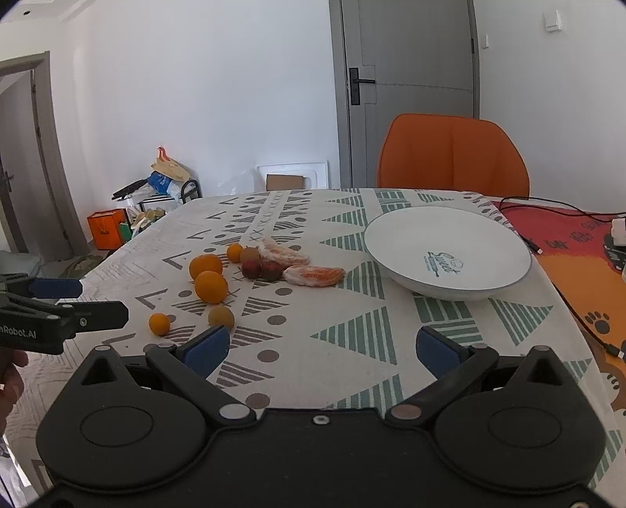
- Tell me the distance from the viewpoint to the bowl located at [414, 242]. (Unit: centimetres) Roughly is fine. Write numbers in words.
- thirty-eight centimetres
- In this image, is the spot at pixel [286, 365] over 10 centimetres away from the camera? Answer yes or no.
- yes
- Quick check: how far is the bowl located at [414, 242] from the spot at pixel [286, 365] (centimetres)? Roughly is fine. Write numbers in words.
- twenty-four centimetres
- Give me the direct distance from the spot at pixel [179, 204] to the spot at pixel [410, 197]. (Unit: centimetres) Roughly is fine. Write numbers in words.
- one hundred sixty-five centimetres
- Is the spot at pixel [410, 197] less than 100 centimetres away from where the picture was taken? Answer yes or no.
- yes
- How far does the spot at pixel [391, 233] sit from the spot at pixel [277, 205] (centimetres)? Roughly is fine. Write numbers in words.
- twenty-six centimetres
- How much farther from the camera is the spot at pixel [179, 204] than the spot at pixel [277, 205] (centimetres)? Roughly is fine. Write numbers in words.
- one hundred nineteen centimetres
